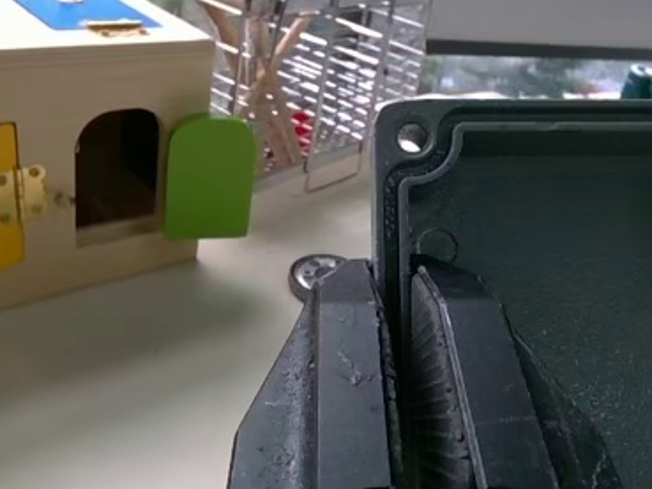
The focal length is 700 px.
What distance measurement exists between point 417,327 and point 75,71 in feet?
0.883

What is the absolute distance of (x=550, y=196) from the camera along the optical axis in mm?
110

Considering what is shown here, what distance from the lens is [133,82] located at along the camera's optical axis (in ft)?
1.077

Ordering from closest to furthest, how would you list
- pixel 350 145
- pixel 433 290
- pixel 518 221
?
pixel 433 290, pixel 518 221, pixel 350 145

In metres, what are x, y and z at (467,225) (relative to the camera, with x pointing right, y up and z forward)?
(0.022, 0.003, 0.108)

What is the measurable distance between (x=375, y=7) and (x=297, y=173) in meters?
0.125

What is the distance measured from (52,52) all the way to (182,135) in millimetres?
76

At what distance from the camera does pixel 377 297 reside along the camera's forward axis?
0.088 metres

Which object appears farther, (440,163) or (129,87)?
(129,87)

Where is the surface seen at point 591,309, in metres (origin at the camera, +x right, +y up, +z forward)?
(0.043, -0.010, 0.113)

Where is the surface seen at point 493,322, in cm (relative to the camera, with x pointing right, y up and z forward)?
(1.8, -0.8, 7.6)

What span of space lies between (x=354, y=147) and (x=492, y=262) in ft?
1.358

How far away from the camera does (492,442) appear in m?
0.064

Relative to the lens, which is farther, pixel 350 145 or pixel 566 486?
pixel 350 145

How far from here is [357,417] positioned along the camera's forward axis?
0.218ft

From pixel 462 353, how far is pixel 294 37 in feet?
1.274

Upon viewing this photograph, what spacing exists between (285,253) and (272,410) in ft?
1.173

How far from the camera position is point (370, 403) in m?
0.068

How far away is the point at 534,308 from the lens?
4.40 inches

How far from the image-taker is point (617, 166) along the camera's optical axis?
11.2cm

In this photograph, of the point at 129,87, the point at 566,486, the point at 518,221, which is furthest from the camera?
the point at 129,87

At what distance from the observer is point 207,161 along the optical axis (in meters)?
0.365

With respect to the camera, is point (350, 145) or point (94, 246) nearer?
point (94, 246)
